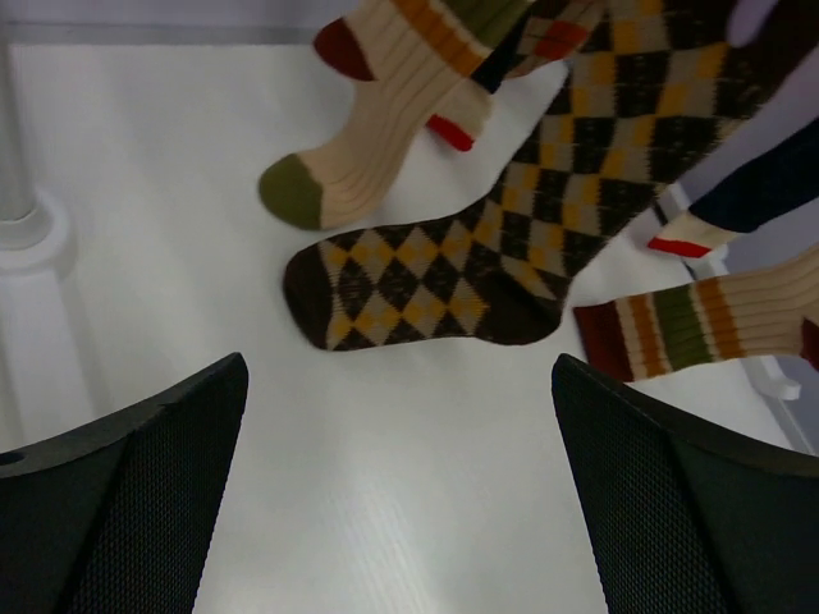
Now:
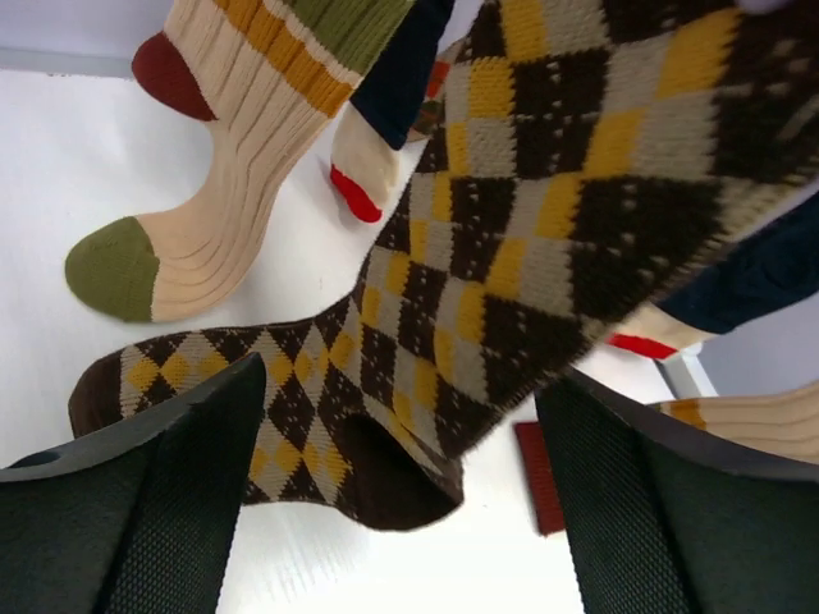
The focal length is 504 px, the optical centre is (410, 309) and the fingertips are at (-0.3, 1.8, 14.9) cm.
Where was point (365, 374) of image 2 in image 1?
[504, 242]
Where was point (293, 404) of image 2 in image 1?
[442, 273]
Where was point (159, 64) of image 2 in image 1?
[338, 43]
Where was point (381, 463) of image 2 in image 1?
[508, 302]
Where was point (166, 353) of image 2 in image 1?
[351, 243]
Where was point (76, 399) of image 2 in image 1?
[288, 277]
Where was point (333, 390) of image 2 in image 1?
[476, 258]
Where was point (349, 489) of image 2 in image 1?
[487, 320]
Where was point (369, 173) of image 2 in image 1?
[466, 113]
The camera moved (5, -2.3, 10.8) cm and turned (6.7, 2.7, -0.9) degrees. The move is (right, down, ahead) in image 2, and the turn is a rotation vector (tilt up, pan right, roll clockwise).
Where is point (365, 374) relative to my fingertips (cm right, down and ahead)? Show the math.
Match in image 1: (504, 242)
Lens distortion: small
Corrected for the turn = (504, 242) rotated by (-6.7, -2.7, 0.9) degrees = (479, 303)
Disparity in x = 479 - 365 = 114 px
Pixels from centre = 479 - 410 = 69 px
Depth = (focal length × move right - pixels from centre × move ahead) / disparity = (504 × 5 - 69 × 10.8) / 114 = (2520 - 745.2) / 114 = 1774.8 / 114 = 15.6 cm
Right of the camera = (x - centre x) × depth / focal length = (365 - 410) × 15.6 / 504 = -1.4 cm
Down from the camera = (y - centre y) × depth / focal length = (374 - 309) × 15.6 / 504 = 2.0 cm
Offset = (right, down, depth) - fingertips = (-1.4, 2.0, 15.6) - (-0.3, 1.8, 14.9) = (-1.1, 0.2, 0.7) cm
Between the fingers? yes
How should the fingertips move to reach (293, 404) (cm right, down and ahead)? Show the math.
Match in image 1: (442, 273)
Lens distortion: small
Corrected for the turn = (442, 273) rotated by (-6.7, -2.7, 0.9) degrees = (418, 332)
Disparity in x = 418 - 293 = 125 px
Pixels from centre = 418 - 410 = 8 px
Depth = (focal length × move right - pixels from centre × move ahead) / disparity = (504 × 5 - 8 × 10.8) / 125 = (2520 - 86.4) / 125 = 2433.6 / 125 = 19.5 cm
Right of the camera = (x - centre x) × depth / focal length = (293 - 410) × 19.5 / 504 = -4.5 cm
Down from the camera = (y - centre y) × depth / focal length = (404 - 309) × 19.5 / 504 = 3.7 cm
Offset = (right, down, depth) - fingertips = (-4.5, 3.7, 19.5) - (-0.3, 1.8, 14.9) = (-4.2, 1.9, 4.6) cm
Between the fingers? no
